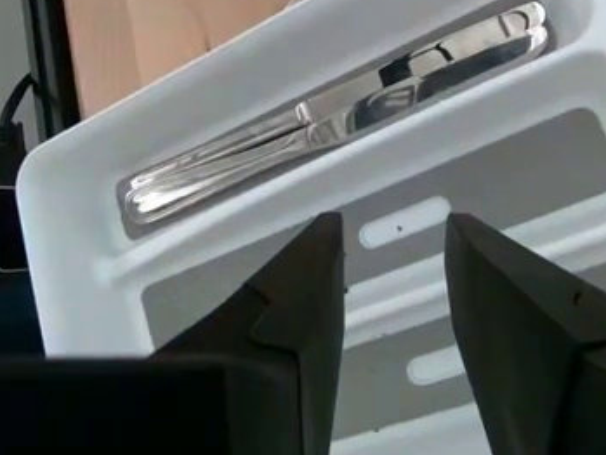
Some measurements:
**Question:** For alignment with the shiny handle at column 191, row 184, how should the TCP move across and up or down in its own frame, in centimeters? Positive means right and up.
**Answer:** (-8.6, -6.3)

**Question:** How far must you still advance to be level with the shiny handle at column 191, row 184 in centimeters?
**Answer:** 16.5

